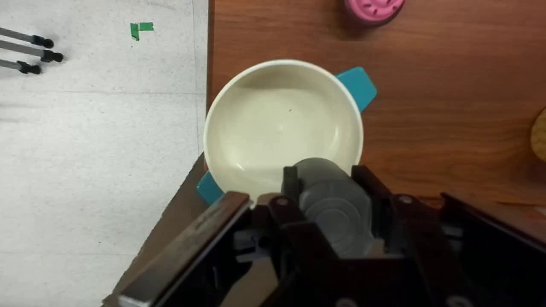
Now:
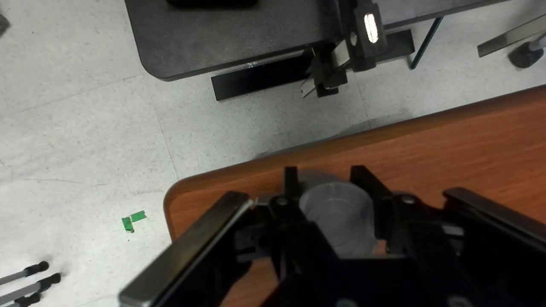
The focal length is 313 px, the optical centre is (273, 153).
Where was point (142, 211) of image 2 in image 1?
[151, 23]
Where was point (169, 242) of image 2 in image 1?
[169, 62]
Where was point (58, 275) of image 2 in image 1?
[60, 55]
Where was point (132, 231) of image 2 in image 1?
[137, 39]
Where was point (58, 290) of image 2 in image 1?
[57, 71]
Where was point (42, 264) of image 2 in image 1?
[47, 40]
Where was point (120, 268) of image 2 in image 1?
[118, 70]
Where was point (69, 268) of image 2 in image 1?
[71, 54]
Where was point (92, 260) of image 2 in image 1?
[94, 54]
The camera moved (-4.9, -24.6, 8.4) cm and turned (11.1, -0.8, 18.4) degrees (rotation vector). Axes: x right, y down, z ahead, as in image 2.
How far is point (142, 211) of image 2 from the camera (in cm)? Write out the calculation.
Match in image 1: (151, 23)
Lens distortion: small
With the camera's turn undone = (151, 23) rotated by (-11.1, 0.8, -18.4) degrees = (138, 130)
Parallax in y = 130 - 211 = -81 px
Pixels from centre = 130 - 153 = -23 px
Depth = (focal length * move down - pixels from centre * move ahead) / parallax = (313 * (-24.6) - (-23) * 8.4) / (-81) = (-7699.8 - (-193.2)) / (-81) = -7506.6 / (-81) = 92.7 cm
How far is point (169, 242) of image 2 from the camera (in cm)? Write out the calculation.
Match in image 1: (169, 62)
Lens distortion: small
With the camera's turn undone = (169, 62) rotated by (-11.1, 0.8, -18.4) degrees = (163, 159)
Parallax in y = 159 - 242 = -83 px
Pixels from centre = 159 - 153 = 6 px
Depth = (focal length * move down - pixels from centre * move ahead) / parallax = (313 * (-24.6) - 6 * 8.4) / (-83) = (-7699.8 - 50.4) / (-83) = -7750.2 / (-83) = 93.4 cm
